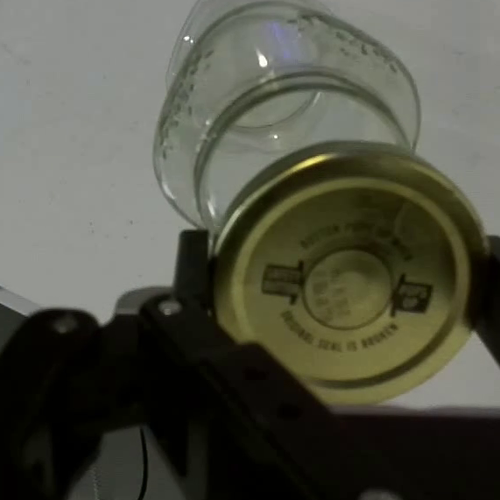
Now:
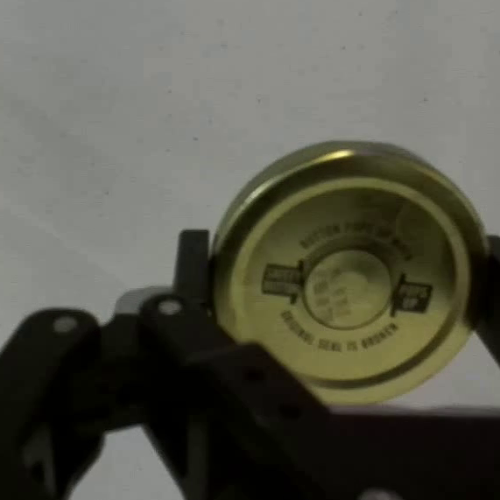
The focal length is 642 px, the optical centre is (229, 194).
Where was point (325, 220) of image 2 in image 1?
moved
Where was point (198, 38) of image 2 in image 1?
out of view
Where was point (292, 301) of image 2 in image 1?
moved
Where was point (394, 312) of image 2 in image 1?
moved
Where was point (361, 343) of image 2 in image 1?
moved
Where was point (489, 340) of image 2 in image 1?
on the gripper
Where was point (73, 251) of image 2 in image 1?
[477, 143]
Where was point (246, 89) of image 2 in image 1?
out of view
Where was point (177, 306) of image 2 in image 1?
on the gripper
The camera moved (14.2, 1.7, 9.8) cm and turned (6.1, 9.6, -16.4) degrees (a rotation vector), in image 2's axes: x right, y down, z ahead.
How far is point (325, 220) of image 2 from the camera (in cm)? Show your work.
Match in image 1: it moved, so can't triangulate
Depth ≈ 14.0 cm
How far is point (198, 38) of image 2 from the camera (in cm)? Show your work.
Match in image 1: out of view, so can't triangulate
Depth ≈ 25.6 cm
